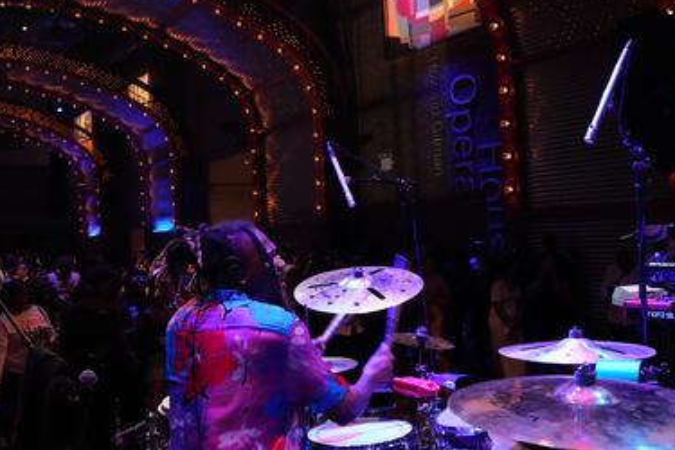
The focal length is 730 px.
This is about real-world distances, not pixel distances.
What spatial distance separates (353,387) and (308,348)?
230 mm

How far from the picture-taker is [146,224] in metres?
19.5

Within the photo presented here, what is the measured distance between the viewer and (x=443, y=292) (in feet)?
25.1

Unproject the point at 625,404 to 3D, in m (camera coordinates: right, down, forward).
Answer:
(0.99, 0.62, 2.45)

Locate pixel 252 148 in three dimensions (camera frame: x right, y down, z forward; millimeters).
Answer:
(-1587, -1445, 14047)

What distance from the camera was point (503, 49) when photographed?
8.66 meters

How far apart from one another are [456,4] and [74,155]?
18.0 meters

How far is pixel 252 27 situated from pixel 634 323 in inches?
300

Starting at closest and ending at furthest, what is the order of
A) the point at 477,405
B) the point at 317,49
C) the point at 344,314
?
the point at 477,405, the point at 344,314, the point at 317,49

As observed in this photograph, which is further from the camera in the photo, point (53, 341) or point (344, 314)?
point (53, 341)

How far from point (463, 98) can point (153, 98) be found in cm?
977

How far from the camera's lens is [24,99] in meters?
24.5

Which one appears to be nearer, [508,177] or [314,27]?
[508,177]

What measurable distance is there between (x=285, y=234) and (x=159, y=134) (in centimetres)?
662

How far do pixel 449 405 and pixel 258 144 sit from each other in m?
11.7

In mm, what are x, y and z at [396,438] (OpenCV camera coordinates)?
(310, 1110, 3788)

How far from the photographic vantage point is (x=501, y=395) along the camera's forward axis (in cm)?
264

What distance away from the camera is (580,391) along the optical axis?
253cm

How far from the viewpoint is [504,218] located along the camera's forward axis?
29.2 feet

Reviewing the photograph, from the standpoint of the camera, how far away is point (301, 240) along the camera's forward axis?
12772 mm

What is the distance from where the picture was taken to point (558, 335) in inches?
280

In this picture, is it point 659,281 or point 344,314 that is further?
point 659,281

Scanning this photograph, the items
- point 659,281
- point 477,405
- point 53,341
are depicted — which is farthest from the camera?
point 53,341
